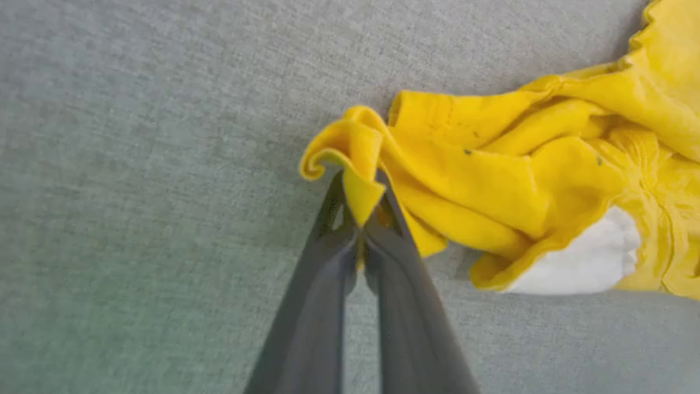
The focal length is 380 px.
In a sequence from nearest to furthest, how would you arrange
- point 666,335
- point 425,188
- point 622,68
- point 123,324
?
1. point 123,324
2. point 425,188
3. point 622,68
4. point 666,335

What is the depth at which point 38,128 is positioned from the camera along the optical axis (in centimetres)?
8.1

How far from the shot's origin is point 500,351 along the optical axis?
16.8 centimetres

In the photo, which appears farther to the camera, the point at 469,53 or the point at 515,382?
the point at 515,382

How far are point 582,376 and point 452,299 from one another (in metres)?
0.11

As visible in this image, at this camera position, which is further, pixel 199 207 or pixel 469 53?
pixel 469 53

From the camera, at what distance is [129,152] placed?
0.296 ft

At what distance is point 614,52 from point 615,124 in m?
0.04

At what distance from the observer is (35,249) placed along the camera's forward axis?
0.09m

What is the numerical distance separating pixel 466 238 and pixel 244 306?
80 mm

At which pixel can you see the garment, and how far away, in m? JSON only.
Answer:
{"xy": [548, 183], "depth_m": 0.147}

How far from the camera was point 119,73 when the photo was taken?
0.09 meters

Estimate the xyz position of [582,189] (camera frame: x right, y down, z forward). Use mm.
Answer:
(89, -3, 146)

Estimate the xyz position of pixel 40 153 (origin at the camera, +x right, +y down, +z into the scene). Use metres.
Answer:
(-0.069, -0.010, 0.082)

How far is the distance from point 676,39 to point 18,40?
0.30 metres

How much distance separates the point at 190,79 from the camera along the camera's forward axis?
94 mm

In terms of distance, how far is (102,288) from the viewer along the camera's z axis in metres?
0.09

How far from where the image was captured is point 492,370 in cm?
16.7
